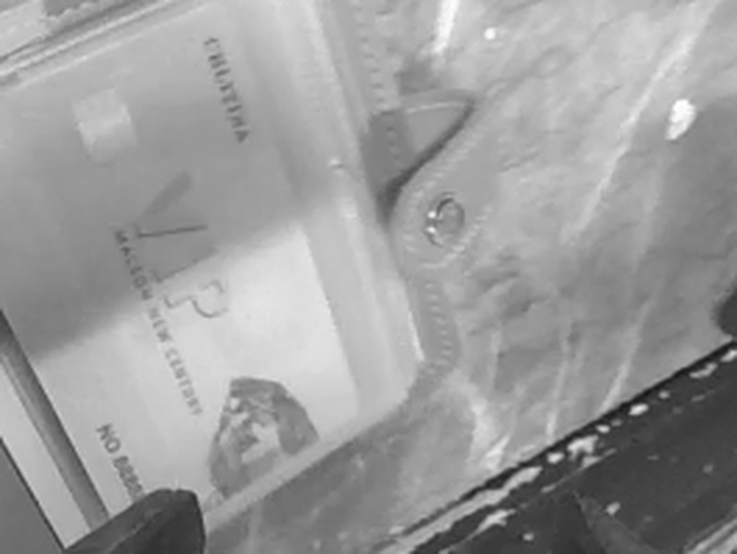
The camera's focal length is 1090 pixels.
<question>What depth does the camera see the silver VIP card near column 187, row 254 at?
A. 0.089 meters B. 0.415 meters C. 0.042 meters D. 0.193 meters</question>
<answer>D</answer>
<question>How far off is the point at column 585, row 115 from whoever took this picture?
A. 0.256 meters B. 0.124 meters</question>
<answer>A</answer>
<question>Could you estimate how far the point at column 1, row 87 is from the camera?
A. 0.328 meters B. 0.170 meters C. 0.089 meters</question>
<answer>B</answer>
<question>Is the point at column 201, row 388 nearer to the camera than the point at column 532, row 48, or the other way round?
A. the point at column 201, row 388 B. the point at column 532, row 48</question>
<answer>A</answer>
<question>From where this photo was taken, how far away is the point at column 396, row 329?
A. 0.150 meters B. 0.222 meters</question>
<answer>B</answer>
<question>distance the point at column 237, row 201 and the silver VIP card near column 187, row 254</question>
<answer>0.013 meters</answer>
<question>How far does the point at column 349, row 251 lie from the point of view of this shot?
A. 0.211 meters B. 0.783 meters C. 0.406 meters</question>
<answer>A</answer>
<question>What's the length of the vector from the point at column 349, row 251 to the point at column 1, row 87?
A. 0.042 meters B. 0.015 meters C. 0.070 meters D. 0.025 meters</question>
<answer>C</answer>
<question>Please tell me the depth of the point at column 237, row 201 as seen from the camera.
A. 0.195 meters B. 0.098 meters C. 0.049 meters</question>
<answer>A</answer>
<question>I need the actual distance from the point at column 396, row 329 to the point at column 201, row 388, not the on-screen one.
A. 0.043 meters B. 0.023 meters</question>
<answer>A</answer>
